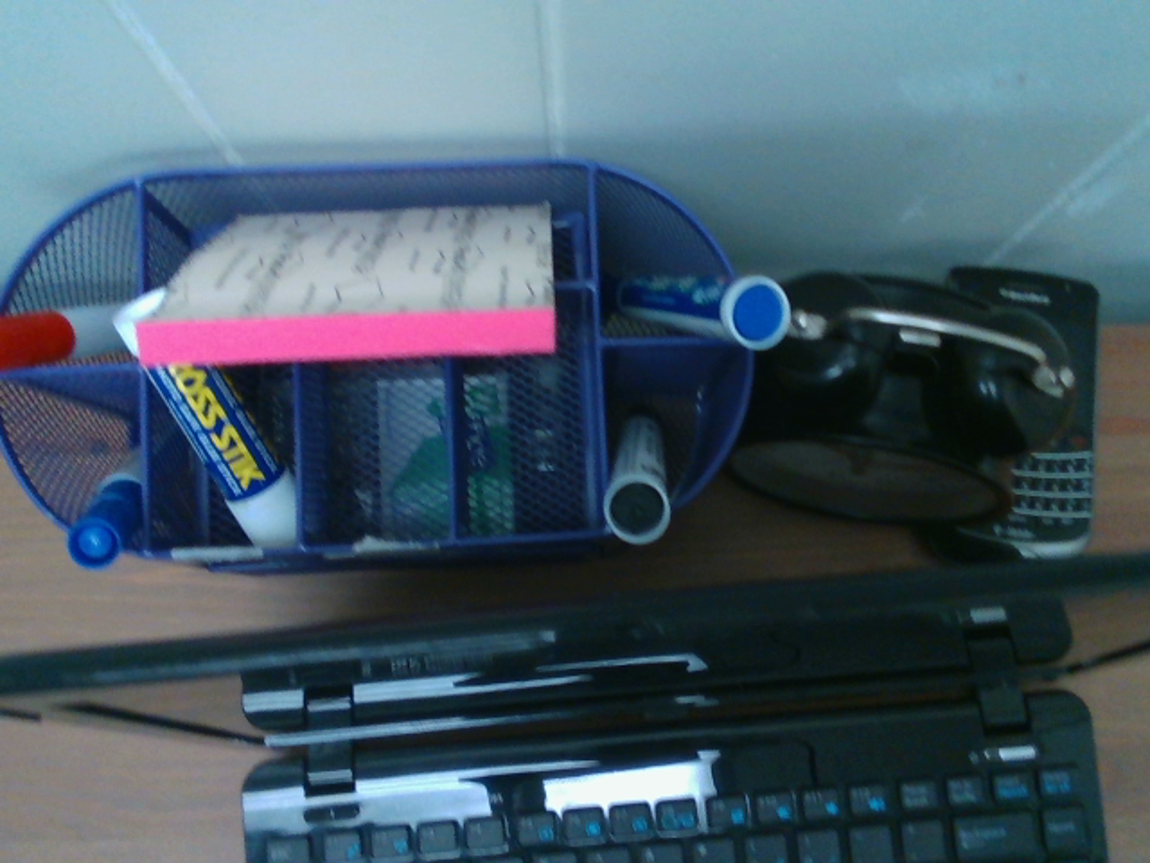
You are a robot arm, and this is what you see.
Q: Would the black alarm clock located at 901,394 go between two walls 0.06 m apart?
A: no
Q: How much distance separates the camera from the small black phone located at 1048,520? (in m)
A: 0.381 m
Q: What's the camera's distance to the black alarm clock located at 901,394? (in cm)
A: 31.2 cm
